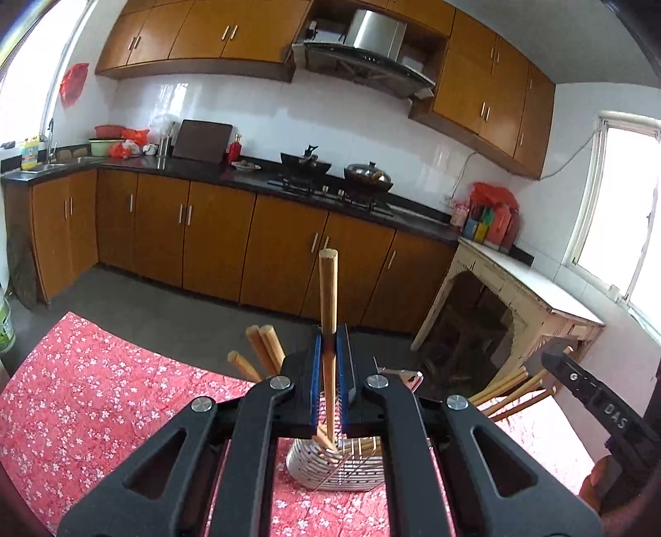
Estimate the distance from the camera to the point at (186, 319). [metres] Answer in a sentence.
Answer: I'd say 1.24m.
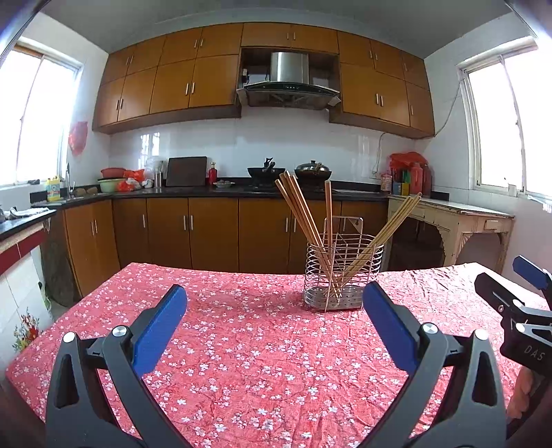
Estimate the distance from the camera to the point at (104, 224). [metres] Answer in a sentence.
Answer: I'd say 1.34m.
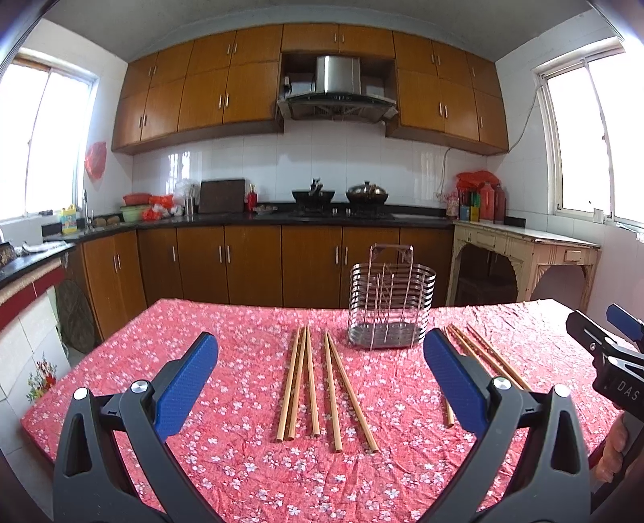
Estimate the distance from the camera to the point at (209, 230). [metres] Answer in a sentence.
Answer: I'd say 1.50m.
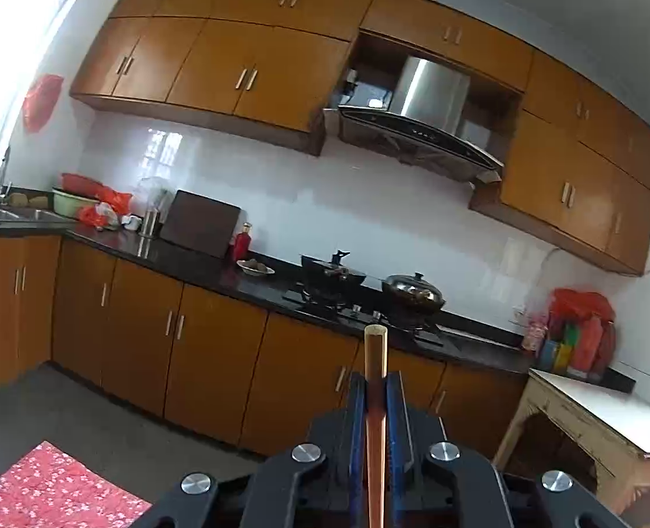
Estimate the distance from the camera to the point at (583, 90). [metres] Answer in a sentence.
Answer: I'd say 1.46m.
